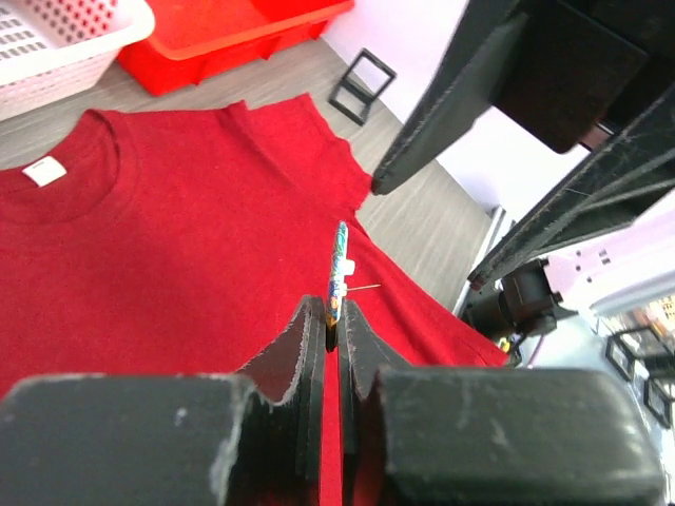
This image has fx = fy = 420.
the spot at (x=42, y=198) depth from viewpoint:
36 cm.
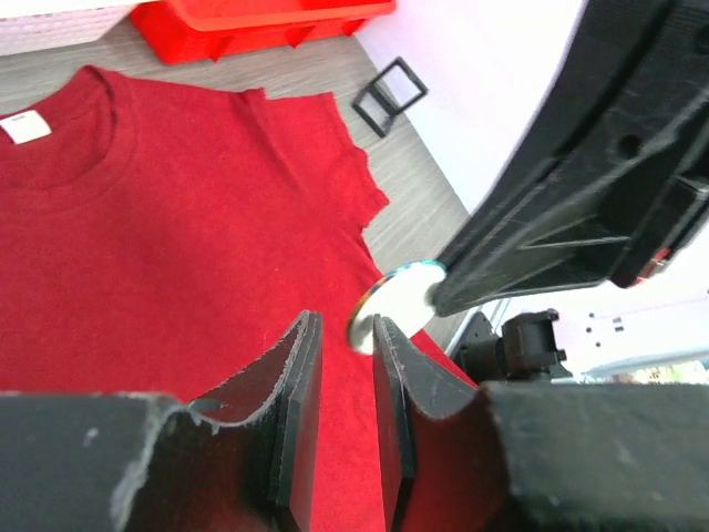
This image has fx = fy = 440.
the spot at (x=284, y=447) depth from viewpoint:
7 cm.
